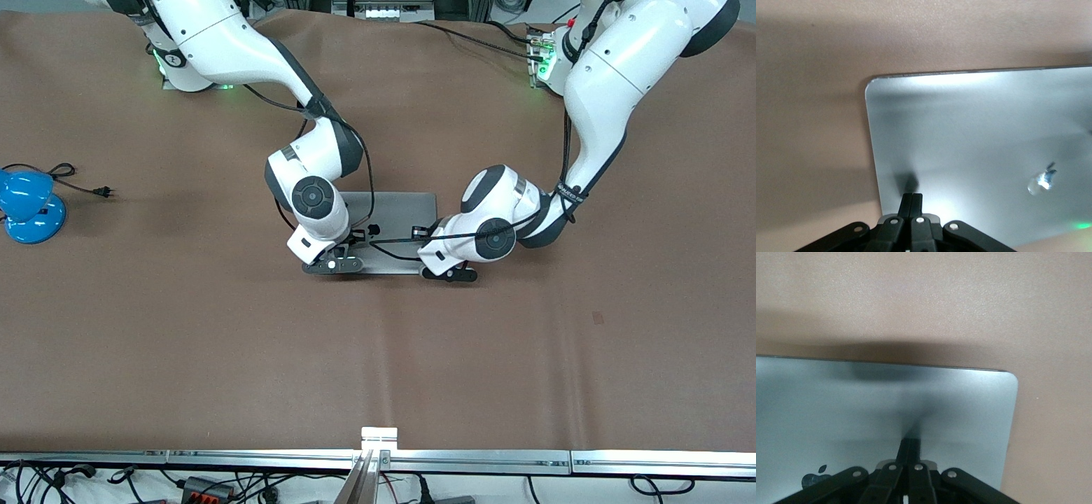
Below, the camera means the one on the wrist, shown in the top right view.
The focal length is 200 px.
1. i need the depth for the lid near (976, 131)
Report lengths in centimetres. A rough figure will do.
16 cm.
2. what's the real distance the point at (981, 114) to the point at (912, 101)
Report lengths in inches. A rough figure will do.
2 in.
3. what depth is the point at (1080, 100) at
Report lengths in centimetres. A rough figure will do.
17 cm.
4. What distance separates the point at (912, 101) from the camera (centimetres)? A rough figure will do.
13 cm.
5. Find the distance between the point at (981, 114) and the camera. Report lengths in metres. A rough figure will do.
0.15 m.
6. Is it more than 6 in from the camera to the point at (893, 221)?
No.
